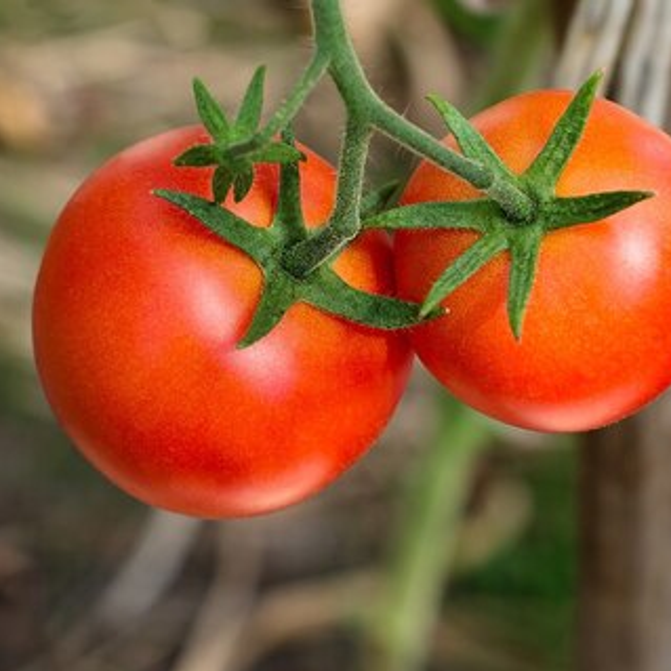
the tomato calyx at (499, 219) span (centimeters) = 5
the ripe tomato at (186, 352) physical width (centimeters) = 7
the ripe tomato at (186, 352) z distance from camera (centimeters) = 46
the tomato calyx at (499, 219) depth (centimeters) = 44
